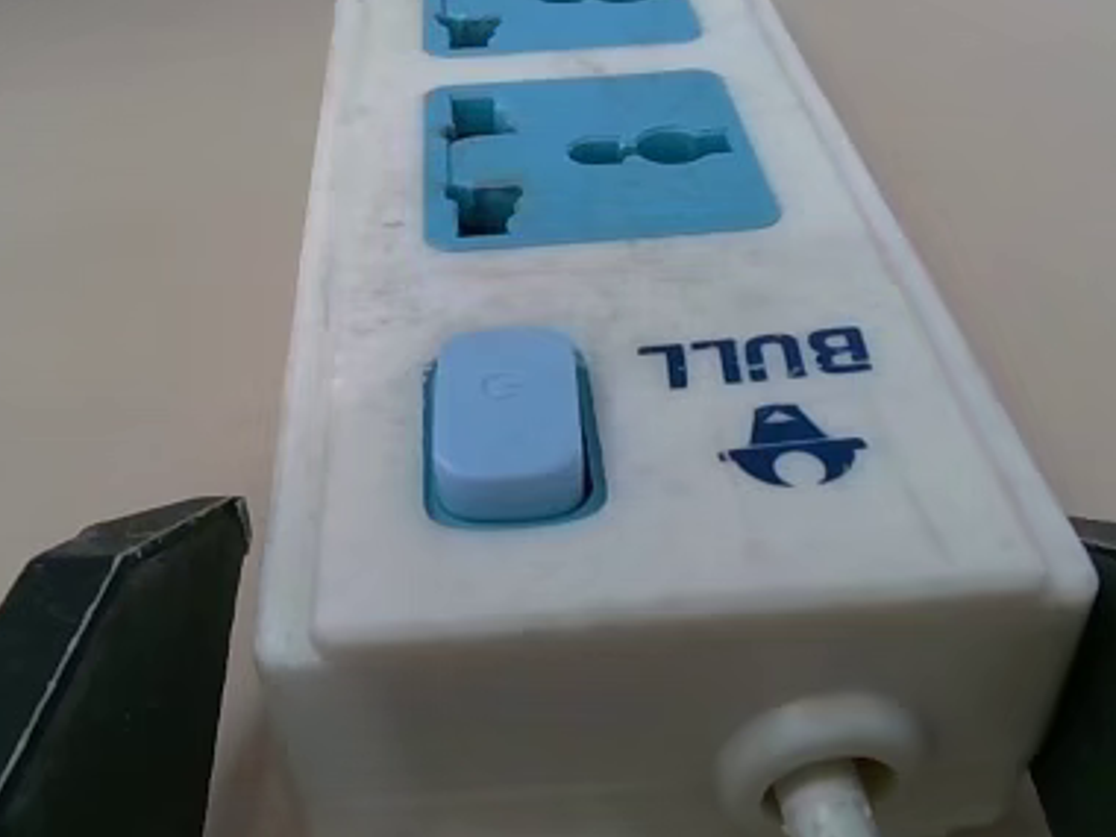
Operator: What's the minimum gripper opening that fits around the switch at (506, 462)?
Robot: 1 centimetre
